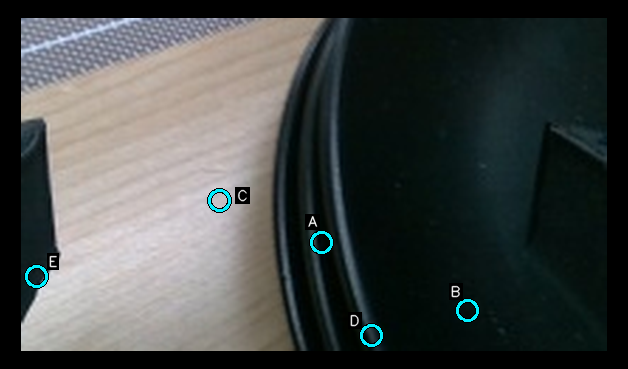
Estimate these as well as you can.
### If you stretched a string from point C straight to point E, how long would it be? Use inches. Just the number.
2.8

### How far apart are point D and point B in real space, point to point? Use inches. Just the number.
1.7

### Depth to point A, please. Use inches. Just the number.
4.5

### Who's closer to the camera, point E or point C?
point E

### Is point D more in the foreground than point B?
yes

